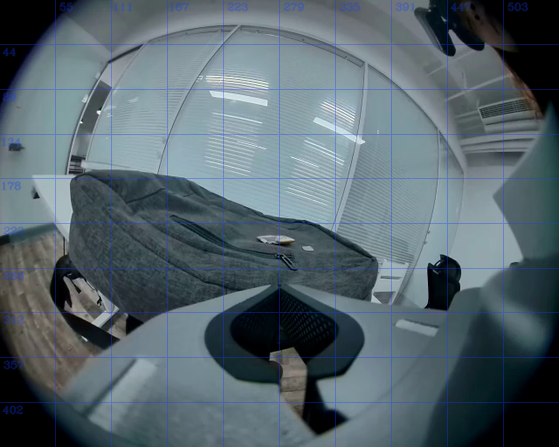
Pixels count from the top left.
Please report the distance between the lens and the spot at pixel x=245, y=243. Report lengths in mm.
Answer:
188
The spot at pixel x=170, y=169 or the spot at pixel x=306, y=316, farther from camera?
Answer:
spot at pixel x=170, y=169
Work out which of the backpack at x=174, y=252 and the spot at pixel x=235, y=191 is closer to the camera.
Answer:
backpack at x=174, y=252
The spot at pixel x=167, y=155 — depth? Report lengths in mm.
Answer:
602
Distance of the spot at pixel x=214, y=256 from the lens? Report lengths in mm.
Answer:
116
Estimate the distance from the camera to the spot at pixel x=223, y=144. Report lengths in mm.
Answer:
633
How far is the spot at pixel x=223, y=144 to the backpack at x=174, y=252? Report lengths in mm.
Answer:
737
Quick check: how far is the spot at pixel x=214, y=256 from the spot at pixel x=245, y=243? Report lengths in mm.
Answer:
72
